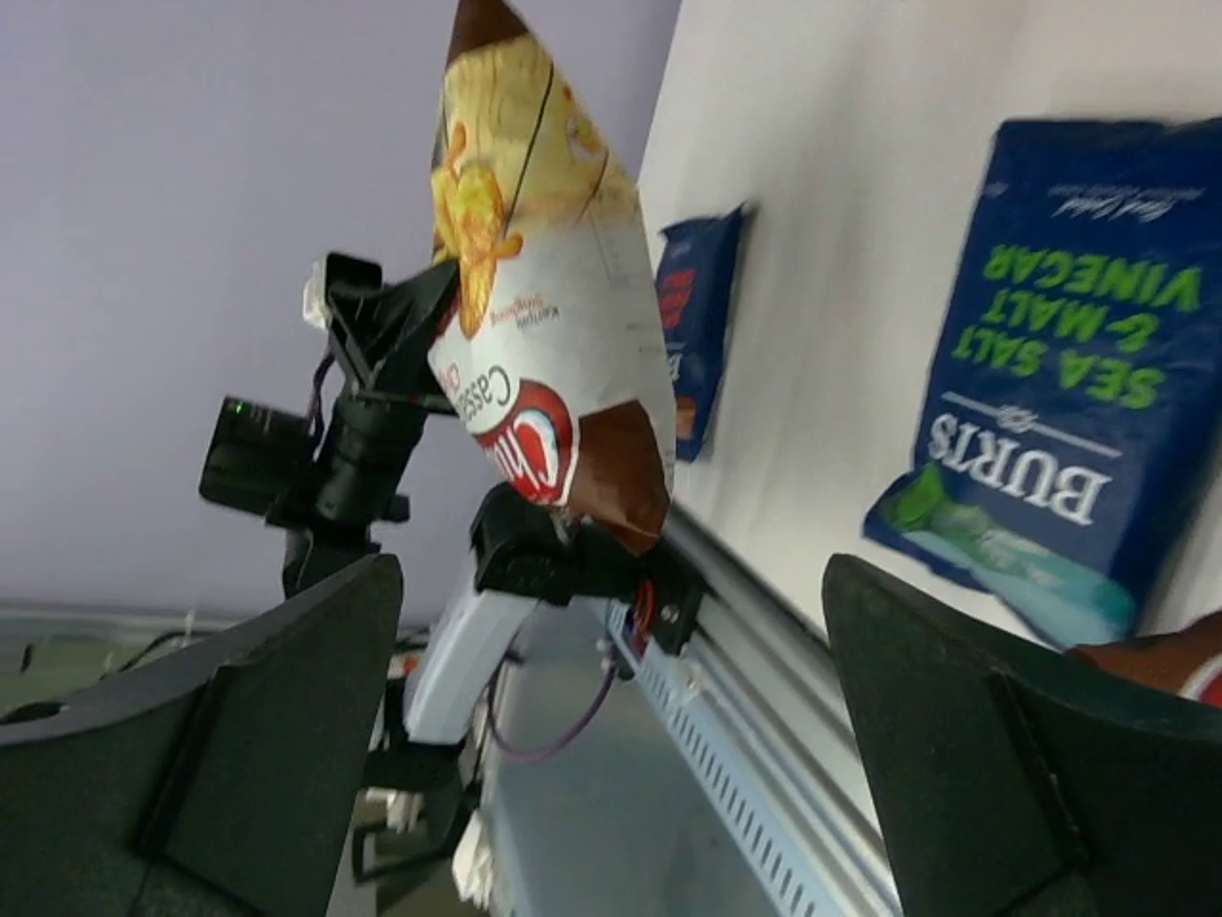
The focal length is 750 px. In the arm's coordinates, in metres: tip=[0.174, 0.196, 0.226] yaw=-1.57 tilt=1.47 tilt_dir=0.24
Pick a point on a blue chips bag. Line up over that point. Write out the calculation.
Blue chips bag: pixel (1066, 434)
Where the gripper would land: (1156, 633)
Gap right in the picture ≈ -0.018 m
Gap up in the picture ≈ 0.076 m
Picture right, in the arm's axes = (cos(yaw), sin(yaw)) = (cos(-1.57), sin(-1.57)) = (0.001, -1.000)
Picture up, in the arm's axes = (-sin(yaw), cos(yaw)) = (1.000, 0.001)
Move = gap right × picture right + gap up × picture up = -0.018 × (0.001, -1.000) + 0.076 × (1.000, 0.001) = (0.076, 0.018) m
New position = tip + move = (0.174, 0.196) + (0.076, 0.018) = (0.250, 0.214) m
Distance to move = √(0.076² + 0.018²) = 0.078 m
Already lined up (within 0.02 m)? 0.078 ≥ 0.02, so no
